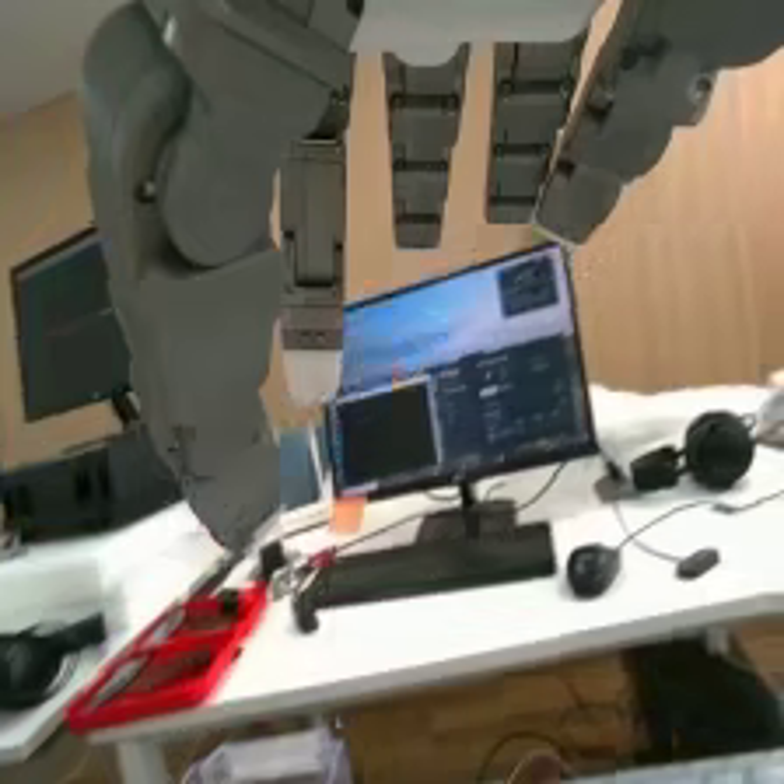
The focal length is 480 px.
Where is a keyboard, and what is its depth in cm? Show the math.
Pixel: (526, 551)
Edge pixels: (309, 588), (550, 548)
Span in pixels = √((550 - 309)² + (588 - 548)²) = 244 px
Physical span ≈ 42.6 cm
Depth = focal length × physical span / span in pixels = 480 × 42.6 / 244 = 83.8 cm
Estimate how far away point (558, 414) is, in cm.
92.5
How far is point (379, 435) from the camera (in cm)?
102.1
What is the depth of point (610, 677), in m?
1.699
